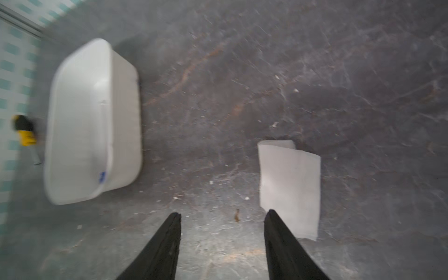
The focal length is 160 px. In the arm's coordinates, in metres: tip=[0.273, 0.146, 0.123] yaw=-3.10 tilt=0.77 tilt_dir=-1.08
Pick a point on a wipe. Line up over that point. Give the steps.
Wipe: at (289, 187)
Going straight down, the gripper lands at: (255, 197)
Offset right in the image ≈ 0.041 m
Offset up in the image ≈ 0.014 m
Image right, in the arm's axes = (cos(yaw), sin(yaw)) = (cos(-3.10), sin(-3.10)) = (-0.999, -0.042)
Image up, in the arm's axes = (-sin(yaw), cos(yaw)) = (0.042, -0.999)
Move = offset right × image right + offset up × image up = 0.041 × (-0.999, -0.042) + 0.014 × (0.042, -0.999) = (-0.040, -0.016) m
Target = tip + move = (0.273, 0.146) + (-0.040, -0.016) = (0.233, 0.130) m
Length of the move = √((-0.040)² + (-0.016)²) = 0.043 m
Lined up before the move (within 0.02 m)? 0.043 ≥ 0.02, so no
